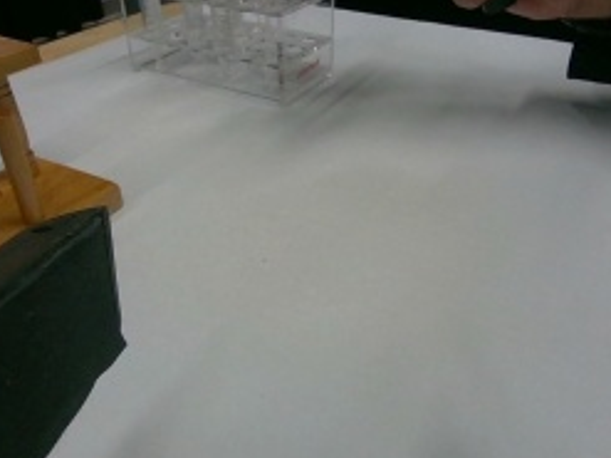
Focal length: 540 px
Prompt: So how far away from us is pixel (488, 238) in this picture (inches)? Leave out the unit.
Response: 10.9

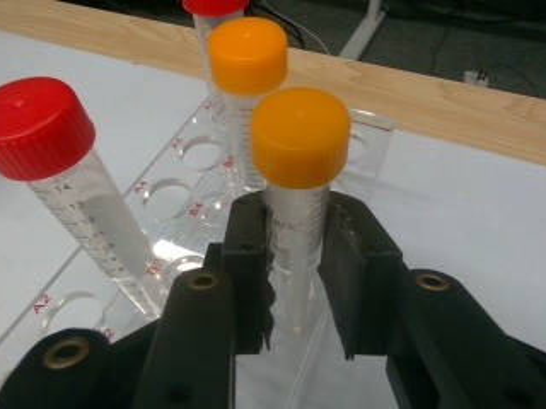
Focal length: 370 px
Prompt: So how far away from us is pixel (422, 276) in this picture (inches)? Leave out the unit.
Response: 2.9

